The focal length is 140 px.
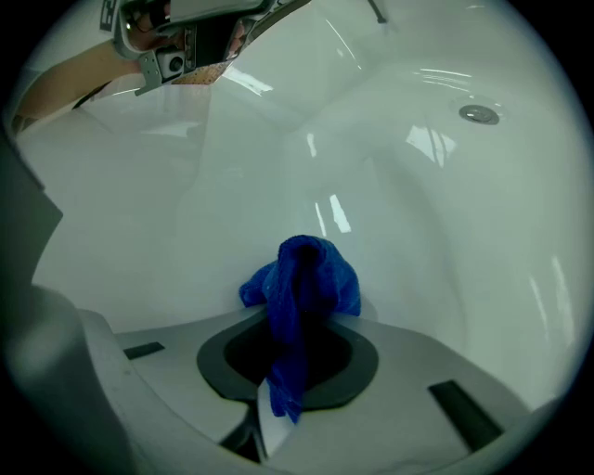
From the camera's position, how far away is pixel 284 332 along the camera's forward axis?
84 mm

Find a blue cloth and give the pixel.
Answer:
(302,277)

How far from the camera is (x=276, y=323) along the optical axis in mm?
84
